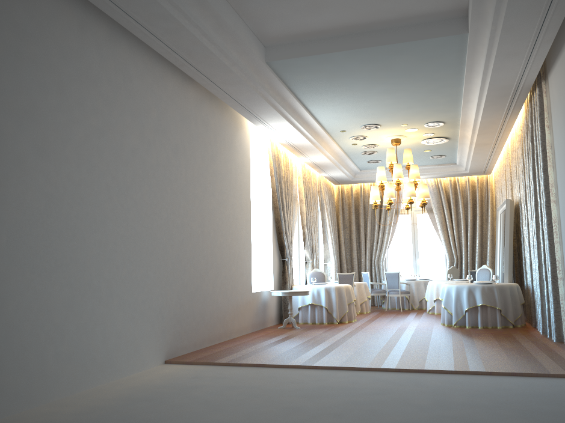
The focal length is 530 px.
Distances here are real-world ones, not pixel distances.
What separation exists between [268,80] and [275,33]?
1112mm

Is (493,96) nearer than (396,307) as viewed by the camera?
Yes

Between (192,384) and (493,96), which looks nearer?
(192,384)

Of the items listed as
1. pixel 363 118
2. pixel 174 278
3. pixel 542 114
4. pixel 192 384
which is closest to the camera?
pixel 192 384

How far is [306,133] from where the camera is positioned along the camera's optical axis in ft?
37.8

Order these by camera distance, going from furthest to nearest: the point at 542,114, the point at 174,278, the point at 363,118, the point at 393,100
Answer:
the point at 363,118
the point at 393,100
the point at 542,114
the point at 174,278

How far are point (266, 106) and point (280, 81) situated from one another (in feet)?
2.36

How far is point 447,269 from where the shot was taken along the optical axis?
16.7m

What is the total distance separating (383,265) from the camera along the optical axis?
56.7ft

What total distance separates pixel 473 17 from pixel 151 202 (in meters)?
4.74

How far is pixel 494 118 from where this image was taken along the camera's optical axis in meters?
10.4

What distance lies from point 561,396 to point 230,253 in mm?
5880

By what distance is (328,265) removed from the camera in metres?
16.9

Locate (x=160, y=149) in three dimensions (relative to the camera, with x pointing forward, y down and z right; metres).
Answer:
(7.37, -0.85, -1.68)

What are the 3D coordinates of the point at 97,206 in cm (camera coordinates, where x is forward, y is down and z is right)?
(594, -5, -207)

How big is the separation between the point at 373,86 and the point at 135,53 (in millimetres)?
4229

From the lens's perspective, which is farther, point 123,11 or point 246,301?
point 246,301

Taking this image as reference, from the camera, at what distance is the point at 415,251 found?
1764 cm

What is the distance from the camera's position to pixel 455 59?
26.7ft

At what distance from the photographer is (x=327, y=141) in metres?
12.9

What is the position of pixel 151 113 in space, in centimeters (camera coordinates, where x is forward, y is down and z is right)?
(718, -133, -176)

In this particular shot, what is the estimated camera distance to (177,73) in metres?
7.95

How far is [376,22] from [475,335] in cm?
550
